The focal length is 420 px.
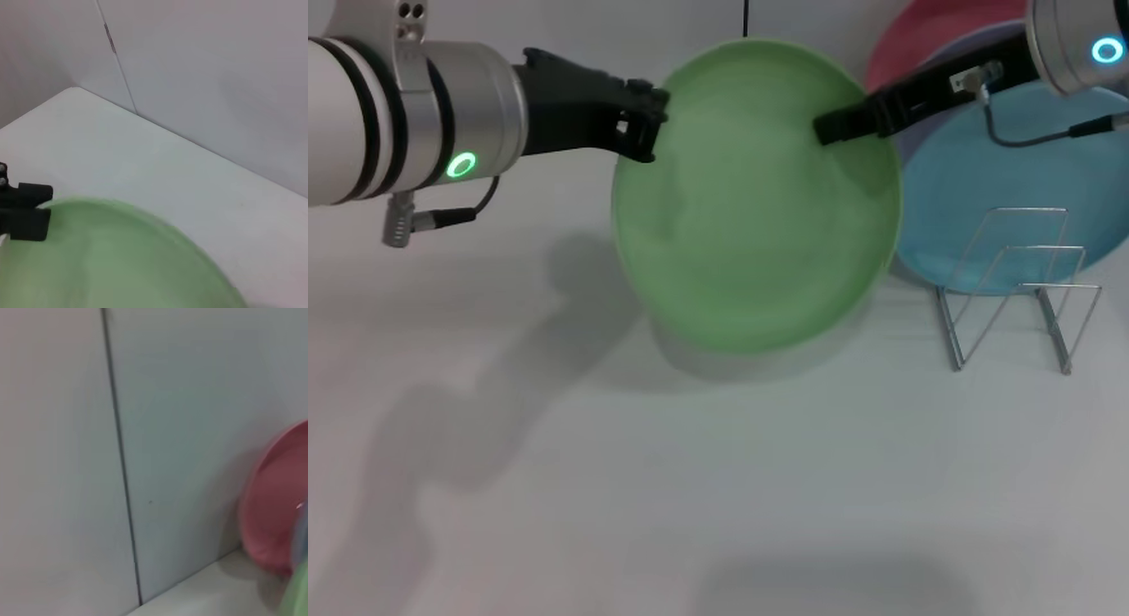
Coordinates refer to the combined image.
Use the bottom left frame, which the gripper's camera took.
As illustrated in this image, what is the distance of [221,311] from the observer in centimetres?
40.1

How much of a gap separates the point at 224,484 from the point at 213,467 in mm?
37

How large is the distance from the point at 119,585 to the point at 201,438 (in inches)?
7.42

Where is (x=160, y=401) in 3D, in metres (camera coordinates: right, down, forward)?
(0.006, -0.058, 0.402)

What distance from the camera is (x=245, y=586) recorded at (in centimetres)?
51.6

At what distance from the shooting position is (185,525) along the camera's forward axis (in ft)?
1.633

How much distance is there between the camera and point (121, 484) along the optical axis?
16.39 inches

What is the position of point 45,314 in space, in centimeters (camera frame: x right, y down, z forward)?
(-7.9, -10.7, 31.2)

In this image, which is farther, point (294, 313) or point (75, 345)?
point (294, 313)

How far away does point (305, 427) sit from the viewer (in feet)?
1.595

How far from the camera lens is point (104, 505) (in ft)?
1.359

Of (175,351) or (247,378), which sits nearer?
(175,351)

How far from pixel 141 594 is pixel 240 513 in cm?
15.2

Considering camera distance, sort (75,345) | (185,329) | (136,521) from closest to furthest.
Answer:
(75,345) → (185,329) → (136,521)

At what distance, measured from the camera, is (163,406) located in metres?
0.407

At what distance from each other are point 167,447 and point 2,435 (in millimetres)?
166

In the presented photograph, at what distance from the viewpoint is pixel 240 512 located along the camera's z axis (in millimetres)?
472
